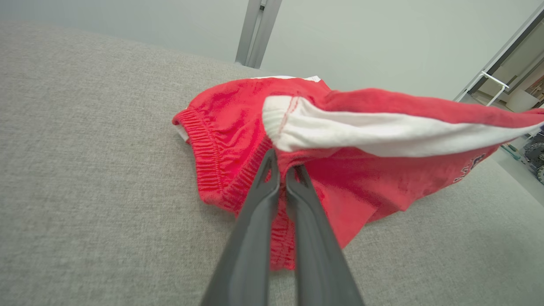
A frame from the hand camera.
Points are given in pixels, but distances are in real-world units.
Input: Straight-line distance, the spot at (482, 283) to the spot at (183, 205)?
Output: 0.273 meters
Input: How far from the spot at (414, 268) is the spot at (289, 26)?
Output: 0.609 meters
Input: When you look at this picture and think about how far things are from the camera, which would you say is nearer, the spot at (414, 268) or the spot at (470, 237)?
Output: the spot at (414, 268)
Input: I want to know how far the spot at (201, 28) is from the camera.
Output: 0.552 meters
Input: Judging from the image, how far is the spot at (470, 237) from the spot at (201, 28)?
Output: 0.668 meters
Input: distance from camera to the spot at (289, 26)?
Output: 0.580 meters
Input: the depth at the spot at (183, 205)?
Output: 0.145 meters
